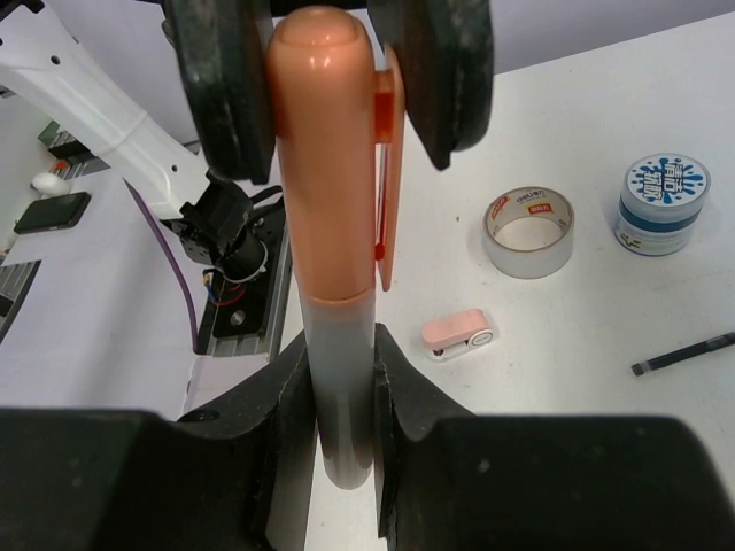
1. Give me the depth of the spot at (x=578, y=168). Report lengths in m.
0.503 m
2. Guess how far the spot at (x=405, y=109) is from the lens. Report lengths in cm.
6.6 cm
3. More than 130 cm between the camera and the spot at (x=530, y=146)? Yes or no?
no
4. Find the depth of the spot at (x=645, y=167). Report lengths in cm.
39.3 cm
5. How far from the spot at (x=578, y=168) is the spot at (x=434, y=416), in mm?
507 mm
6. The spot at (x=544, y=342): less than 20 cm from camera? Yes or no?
no
